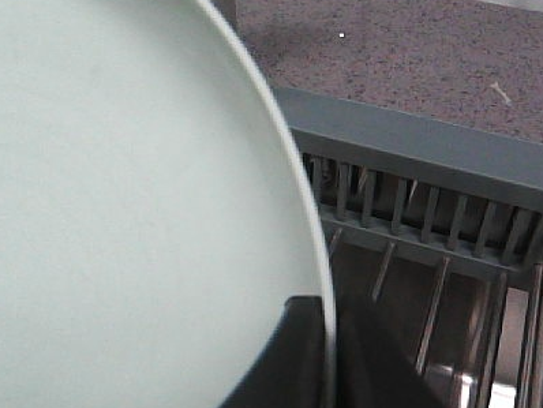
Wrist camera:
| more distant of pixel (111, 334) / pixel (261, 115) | pixel (111, 334) |
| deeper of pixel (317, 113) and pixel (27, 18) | pixel (317, 113) |
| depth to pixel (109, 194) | 6.1 inches |
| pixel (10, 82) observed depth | 6.5 inches |
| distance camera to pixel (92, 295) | 6.2 inches |
